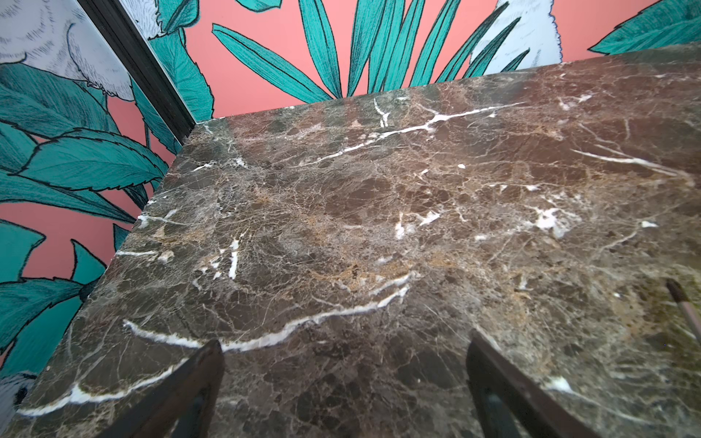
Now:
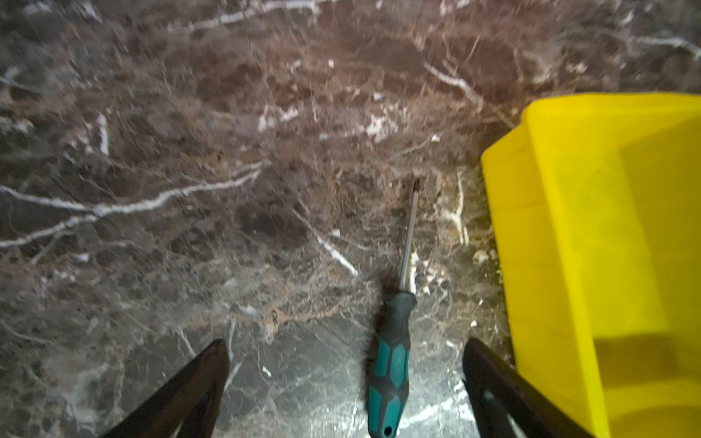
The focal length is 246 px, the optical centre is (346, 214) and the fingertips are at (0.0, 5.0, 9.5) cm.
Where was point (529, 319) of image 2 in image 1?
out of view
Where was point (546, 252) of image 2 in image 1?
out of view
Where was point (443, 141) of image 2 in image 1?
[663, 227]
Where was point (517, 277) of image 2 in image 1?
out of view
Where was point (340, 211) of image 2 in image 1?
[551, 342]
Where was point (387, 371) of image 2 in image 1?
out of view
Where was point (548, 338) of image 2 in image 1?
out of view
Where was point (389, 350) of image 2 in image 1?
out of view
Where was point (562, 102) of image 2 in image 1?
out of view
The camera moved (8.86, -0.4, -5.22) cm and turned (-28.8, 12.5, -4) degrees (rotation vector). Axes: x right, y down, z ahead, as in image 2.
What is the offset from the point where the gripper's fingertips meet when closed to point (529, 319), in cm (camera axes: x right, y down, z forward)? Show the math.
Same point in image 1: out of view, so can't triangulate
Depth by eye ≈ 20.0 cm
Right of the camera ≈ 14.9 cm
Down from the camera ≈ 8.1 cm
Offset = (right, down, depth) − fingertips = (14.9, 8.1, 20.0) − (0.0, 5.0, 9.5) = (14.9, 3.1, 10.5) cm
Between the fingers? no
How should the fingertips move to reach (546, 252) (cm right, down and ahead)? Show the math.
Same point in image 1: out of view, so can't triangulate
Depth by eye ≈ 17.7 cm
Right of the camera ≈ 14.5 cm
Down from the camera ≈ 2.6 cm
Offset = (right, down, depth) − fingertips = (14.5, 2.6, 17.7) − (0.0, 5.0, 9.5) = (14.5, -2.4, 8.2) cm
Between the fingers? no
